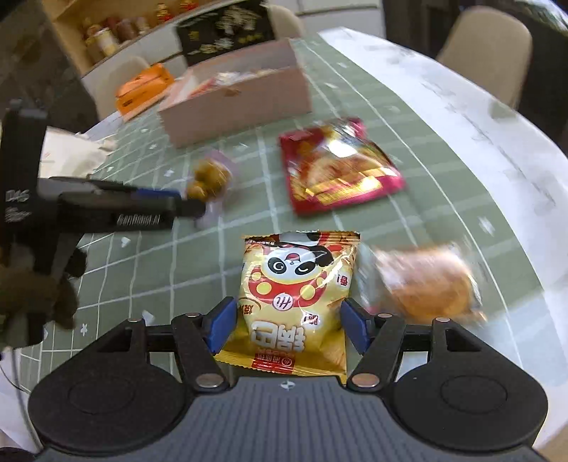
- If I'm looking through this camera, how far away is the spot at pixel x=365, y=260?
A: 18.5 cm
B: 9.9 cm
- A
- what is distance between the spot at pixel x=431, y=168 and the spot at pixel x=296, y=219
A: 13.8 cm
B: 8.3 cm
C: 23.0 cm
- A
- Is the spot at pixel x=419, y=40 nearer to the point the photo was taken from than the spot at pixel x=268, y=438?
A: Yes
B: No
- B
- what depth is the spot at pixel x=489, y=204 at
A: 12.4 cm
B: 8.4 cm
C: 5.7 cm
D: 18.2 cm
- D
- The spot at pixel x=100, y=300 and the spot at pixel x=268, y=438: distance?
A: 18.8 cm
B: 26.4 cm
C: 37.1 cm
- B
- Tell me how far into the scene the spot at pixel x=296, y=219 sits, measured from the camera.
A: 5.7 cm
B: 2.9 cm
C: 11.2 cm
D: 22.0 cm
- D
